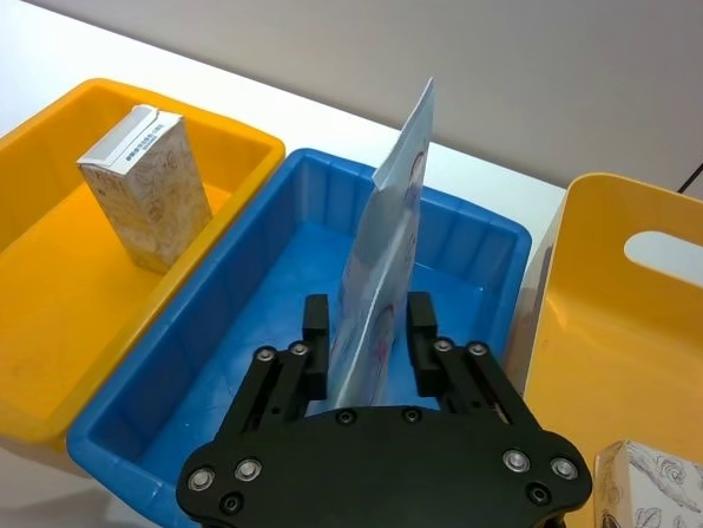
For this photo, is the point at (700,514) or the point at (589,27) closer to the camera? point at (700,514)
depth from camera for the point at (316,163)
[cm] Leave out the unit. 33.8
Not the pixel distance, the real one: how far is the point at (316,163) from the white leaf-printed pack at (670,493) in cm? Leave out the unit. 29.7
the point at (73,288) further from lens than the white leaf-printed pack at (670,493)
Yes or no? yes
Say how far the point at (73,288) is from the point at (161,167). [cm] Leave out the unit. 12.1
What depth would a depth sensor at the camera report for the point at (57,318) in cm? Leave out the unit. 31.4
From the camera, how far is the point at (232,311) in cm? Leave out the unit. 31.1
Give the 3D distance separating the point at (232,311) and the point at (700,514). [cm] Leave out the unit. 29.5
